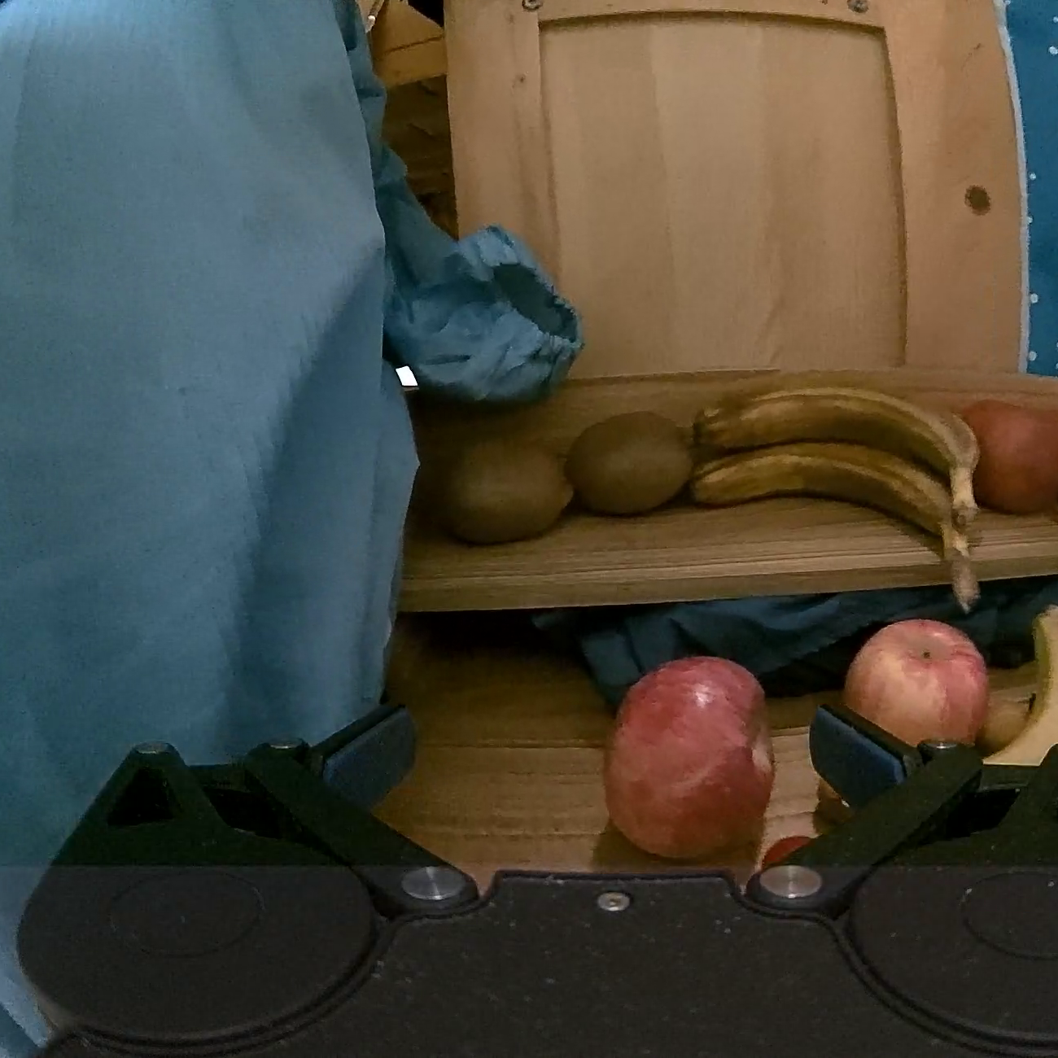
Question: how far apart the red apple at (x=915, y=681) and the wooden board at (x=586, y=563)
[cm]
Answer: 14.8cm

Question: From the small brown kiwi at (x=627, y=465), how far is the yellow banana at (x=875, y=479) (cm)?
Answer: 12.5cm

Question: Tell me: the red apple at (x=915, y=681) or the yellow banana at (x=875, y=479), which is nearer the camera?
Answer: The red apple

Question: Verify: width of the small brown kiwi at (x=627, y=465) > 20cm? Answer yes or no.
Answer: No

